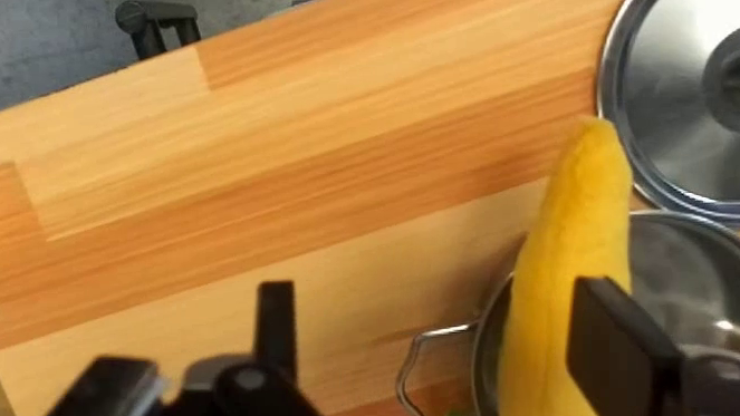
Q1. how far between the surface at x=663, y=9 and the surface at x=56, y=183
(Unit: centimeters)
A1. 20.2 cm

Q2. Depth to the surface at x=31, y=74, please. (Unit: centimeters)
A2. 80.9 cm

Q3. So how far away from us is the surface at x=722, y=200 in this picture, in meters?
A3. 0.280 m

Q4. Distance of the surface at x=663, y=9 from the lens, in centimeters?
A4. 26.5 cm

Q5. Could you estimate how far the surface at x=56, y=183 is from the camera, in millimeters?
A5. 266 mm

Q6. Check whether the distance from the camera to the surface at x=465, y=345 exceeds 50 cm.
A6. no

